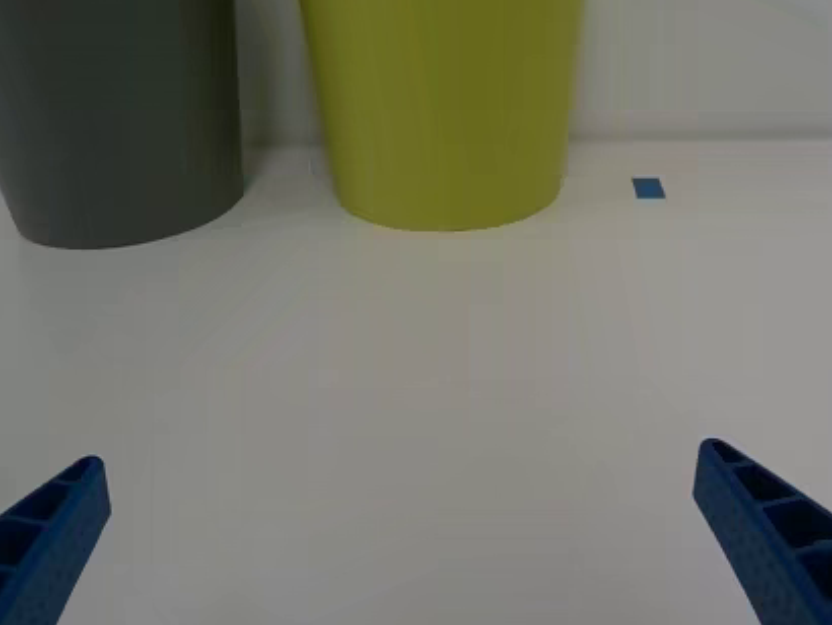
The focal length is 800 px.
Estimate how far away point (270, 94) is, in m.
0.656
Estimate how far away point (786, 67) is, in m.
0.609
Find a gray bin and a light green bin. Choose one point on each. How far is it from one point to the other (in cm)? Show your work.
Gray bin: pixel (92, 43), depth ≈ 43.7 cm
Light green bin: pixel (441, 7), depth ≈ 43.2 cm
Difference across the image ≈ 19.3 cm
Depth difference = 43.7 - 43.2 = 0.5 cm
Total distance = √(difference across the image² + depth difference²) = √(19.3² + 0.5²) = 19.3 cm
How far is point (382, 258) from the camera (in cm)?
46.9
